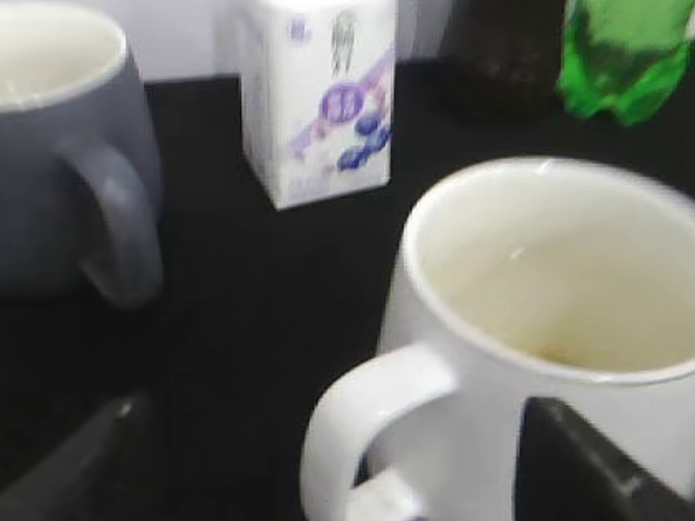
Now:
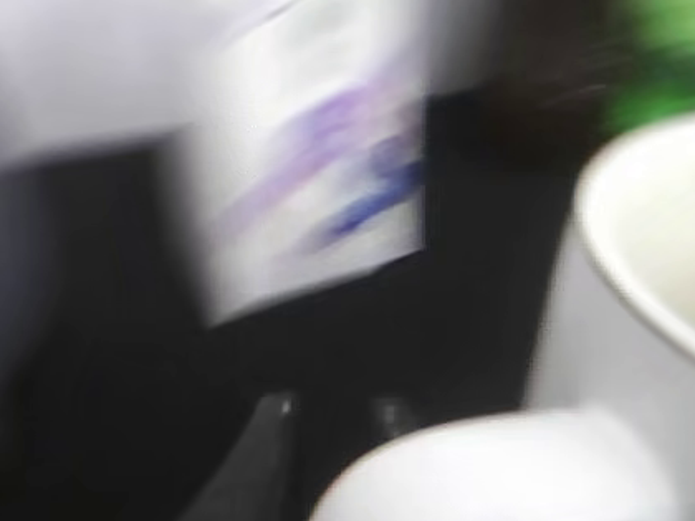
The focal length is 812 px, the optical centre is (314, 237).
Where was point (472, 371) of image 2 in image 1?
hidden
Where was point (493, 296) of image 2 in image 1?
hidden
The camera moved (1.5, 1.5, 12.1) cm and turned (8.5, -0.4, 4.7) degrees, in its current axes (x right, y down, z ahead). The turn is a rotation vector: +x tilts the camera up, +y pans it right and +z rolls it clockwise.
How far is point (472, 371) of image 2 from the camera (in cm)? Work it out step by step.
Match in image 1: hidden, so can't triangulate
Depth by eye ~ 20.4 cm
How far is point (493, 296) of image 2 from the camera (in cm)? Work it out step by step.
Match in image 1: hidden, so can't triangulate
Depth by eye ~ 23.1 cm
